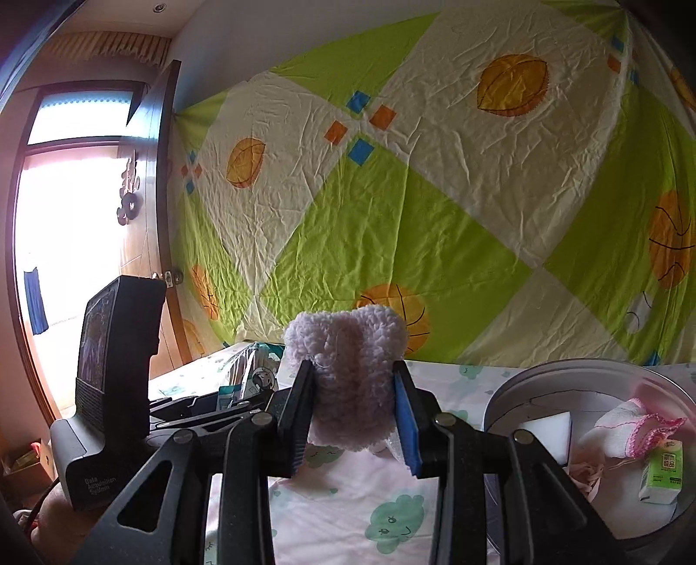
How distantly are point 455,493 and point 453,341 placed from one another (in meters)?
0.409

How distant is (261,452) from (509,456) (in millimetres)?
74

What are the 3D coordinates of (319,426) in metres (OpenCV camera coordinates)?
(-0.014, 0.058, 0.111)

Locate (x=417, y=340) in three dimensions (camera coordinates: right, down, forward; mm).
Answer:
(116, 72, 451)

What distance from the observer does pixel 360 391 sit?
115 mm

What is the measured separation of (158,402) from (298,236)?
393 mm

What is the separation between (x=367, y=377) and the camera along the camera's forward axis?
11.8 cm

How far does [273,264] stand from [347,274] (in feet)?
0.585

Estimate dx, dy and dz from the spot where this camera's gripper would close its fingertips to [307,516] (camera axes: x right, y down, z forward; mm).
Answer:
(-40, 158, 50)

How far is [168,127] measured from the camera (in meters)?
0.659

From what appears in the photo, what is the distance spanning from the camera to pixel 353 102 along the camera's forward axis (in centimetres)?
37.6

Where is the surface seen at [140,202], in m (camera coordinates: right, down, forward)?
(-0.832, -0.384, 0.760)

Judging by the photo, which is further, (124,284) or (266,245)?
(266,245)

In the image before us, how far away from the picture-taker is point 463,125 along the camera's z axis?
309mm

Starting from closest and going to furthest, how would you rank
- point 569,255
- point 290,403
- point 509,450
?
point 509,450
point 290,403
point 569,255

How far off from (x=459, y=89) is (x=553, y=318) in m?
0.390

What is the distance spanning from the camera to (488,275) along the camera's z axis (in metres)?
0.357

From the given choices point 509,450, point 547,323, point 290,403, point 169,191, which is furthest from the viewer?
point 169,191

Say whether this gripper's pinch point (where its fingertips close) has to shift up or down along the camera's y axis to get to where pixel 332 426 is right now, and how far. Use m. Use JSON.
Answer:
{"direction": "down", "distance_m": 0.021}

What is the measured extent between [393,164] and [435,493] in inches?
17.03

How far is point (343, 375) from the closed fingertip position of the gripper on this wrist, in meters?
0.013

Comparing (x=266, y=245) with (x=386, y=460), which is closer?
(x=386, y=460)

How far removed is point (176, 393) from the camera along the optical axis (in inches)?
16.19

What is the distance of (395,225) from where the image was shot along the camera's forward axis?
1.316 feet

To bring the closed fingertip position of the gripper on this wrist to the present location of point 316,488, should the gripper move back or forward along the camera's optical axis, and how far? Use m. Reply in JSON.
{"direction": "forward", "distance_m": 0.085}

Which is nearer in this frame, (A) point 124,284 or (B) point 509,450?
(B) point 509,450

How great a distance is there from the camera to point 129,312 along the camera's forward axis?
0.299ft
